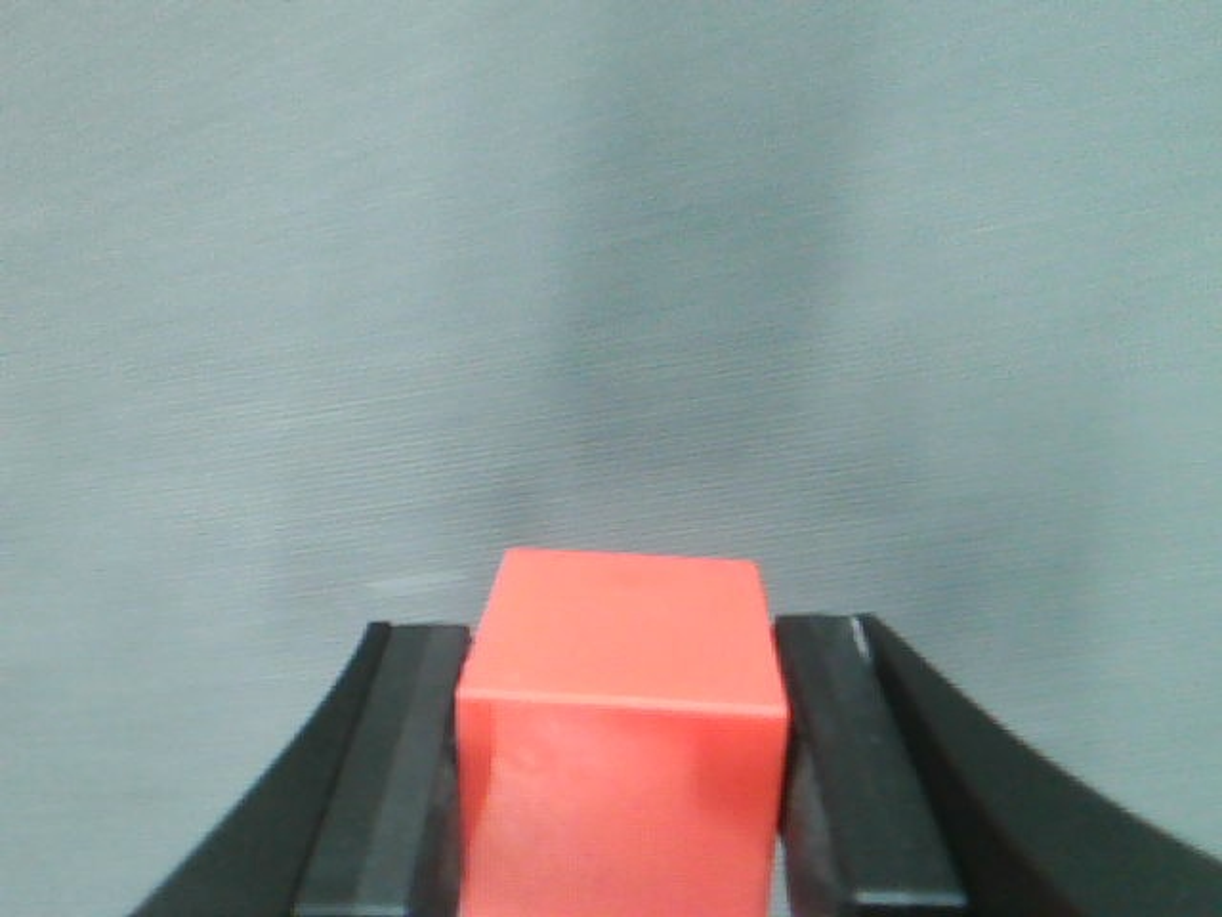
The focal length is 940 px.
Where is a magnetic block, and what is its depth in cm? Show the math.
Position in the image: (625, 711)
Edges: (459, 732), (785, 732)
Size in the image = 785 - 459 = 326 px
Real size ≈ 3.4 cm
Depth = focal length * real size / size in the image = 940 * 3.4 / 326 = 9.8 cm
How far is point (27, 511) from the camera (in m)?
0.188
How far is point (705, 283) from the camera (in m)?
0.202
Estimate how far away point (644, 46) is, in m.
0.206
